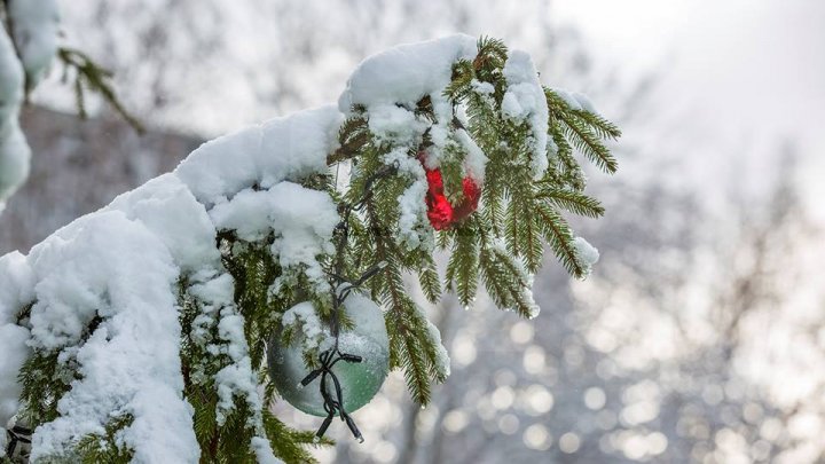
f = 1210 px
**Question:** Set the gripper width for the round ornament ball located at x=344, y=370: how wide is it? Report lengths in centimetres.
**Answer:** About 8 centimetres.

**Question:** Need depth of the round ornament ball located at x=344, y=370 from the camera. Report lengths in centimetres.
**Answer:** Around 79 centimetres.

